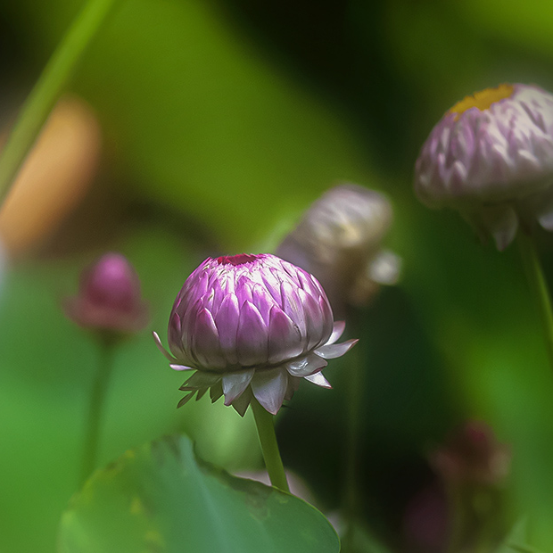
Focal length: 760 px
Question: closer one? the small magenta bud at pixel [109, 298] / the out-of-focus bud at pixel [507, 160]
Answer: out-of-focus bud

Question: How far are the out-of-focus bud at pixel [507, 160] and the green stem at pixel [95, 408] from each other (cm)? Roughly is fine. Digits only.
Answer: 11

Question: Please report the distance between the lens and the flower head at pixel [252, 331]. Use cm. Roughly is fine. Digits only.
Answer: 12

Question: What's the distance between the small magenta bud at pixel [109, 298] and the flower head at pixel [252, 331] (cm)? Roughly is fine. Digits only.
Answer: 7

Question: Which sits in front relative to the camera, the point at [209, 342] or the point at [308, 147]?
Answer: point at [209, 342]

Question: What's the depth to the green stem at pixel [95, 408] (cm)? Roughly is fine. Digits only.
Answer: 17

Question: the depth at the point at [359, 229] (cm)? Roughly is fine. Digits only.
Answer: 17

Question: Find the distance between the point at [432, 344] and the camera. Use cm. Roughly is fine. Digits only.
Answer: 18

